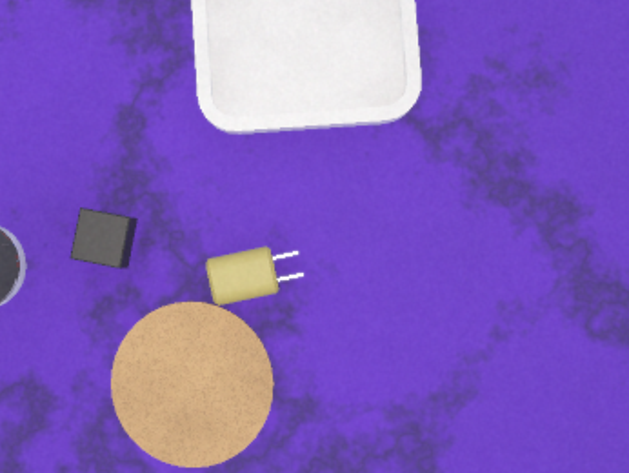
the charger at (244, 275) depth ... 64.2 centimetres.
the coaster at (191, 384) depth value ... 65.7 centimetres.
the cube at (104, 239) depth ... 63.2 centimetres.
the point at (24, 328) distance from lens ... 66.1 centimetres.
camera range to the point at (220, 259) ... 64.5 centimetres.
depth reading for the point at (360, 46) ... 66.1 centimetres.
